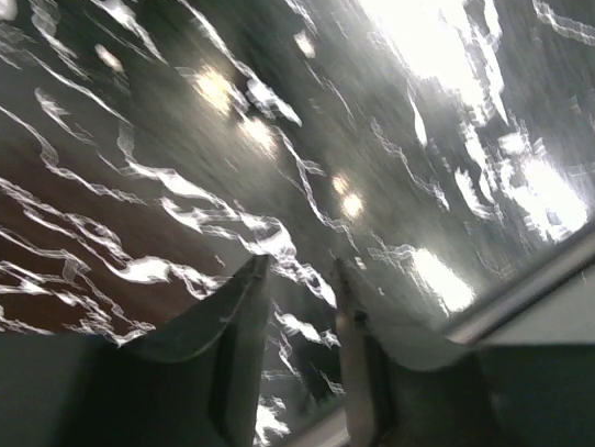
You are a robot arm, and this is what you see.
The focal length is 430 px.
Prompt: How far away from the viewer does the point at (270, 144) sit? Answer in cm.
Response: 22.1 cm

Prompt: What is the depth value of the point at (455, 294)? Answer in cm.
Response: 28.6 cm

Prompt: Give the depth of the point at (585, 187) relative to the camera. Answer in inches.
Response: 9.7 in

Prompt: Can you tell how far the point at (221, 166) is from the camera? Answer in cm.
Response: 22.6 cm

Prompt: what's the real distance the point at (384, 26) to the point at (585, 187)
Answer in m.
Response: 0.157 m

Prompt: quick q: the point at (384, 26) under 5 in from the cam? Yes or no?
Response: no

